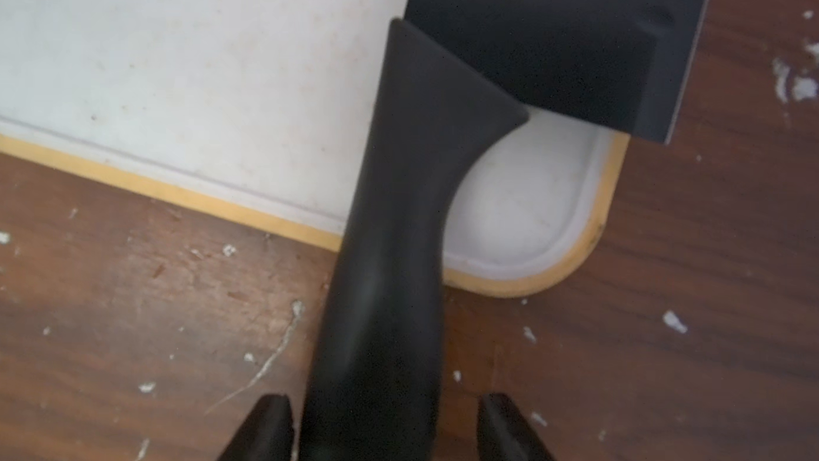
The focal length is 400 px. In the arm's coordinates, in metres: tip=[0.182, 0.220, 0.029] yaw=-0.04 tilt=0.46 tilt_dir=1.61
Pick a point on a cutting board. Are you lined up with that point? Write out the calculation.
Cutting board: pixel (116, 4)
Spot straight below the gripper: (367, 404)
Gap right in the picture ≈ -0.067 m
Gap up in the picture ≈ 0.093 m
Picture right, in the arm's axes = (cos(yaw), sin(yaw)) = (cos(-0.04), sin(-0.04)) = (0.999, -0.040)
Picture up, in the arm's axes = (-sin(yaw), cos(yaw)) = (0.040, 0.999)
Move = gap right * picture right + gap up * picture up = -0.067 * (0.999, -0.040) + 0.093 * (0.040, 0.999) = (-0.063, 0.096) m
Goal = tip + move = (0.182, 0.220) + (-0.063, 0.096) = (0.119, 0.316) m
Length of the move = sqrt((-0.063)^2 + 0.096^2) = 0.115 m
Lined up (within 0.02 m)? 0.115 >= 0.02, so no
